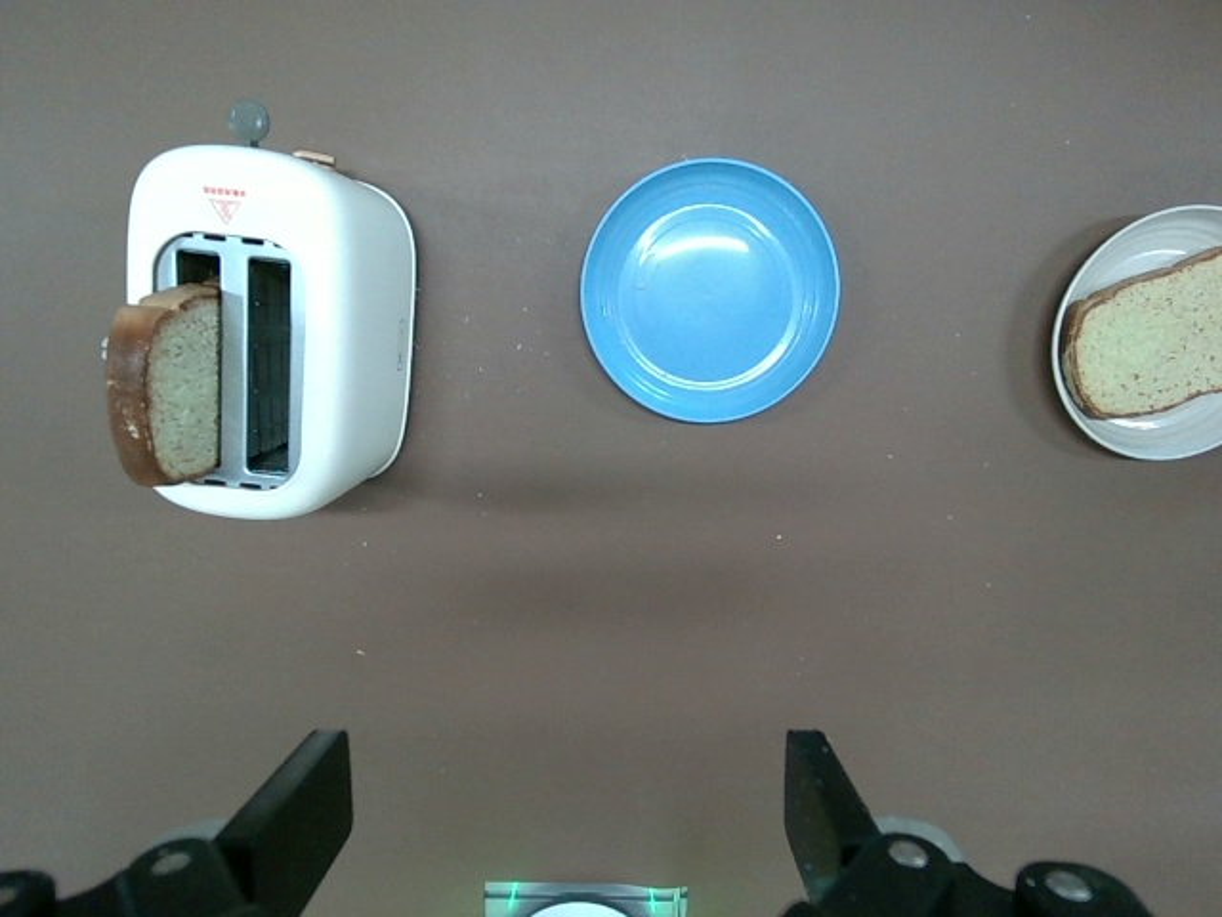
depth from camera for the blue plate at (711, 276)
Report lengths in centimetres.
It's 57.9 cm away.
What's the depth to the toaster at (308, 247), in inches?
16.7 in, roughly.
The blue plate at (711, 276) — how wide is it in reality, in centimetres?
About 19.6 cm.
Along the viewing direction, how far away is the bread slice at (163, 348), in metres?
Depth: 0.381 m.
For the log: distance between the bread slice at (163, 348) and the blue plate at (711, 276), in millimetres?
Somewhere around 378 mm.
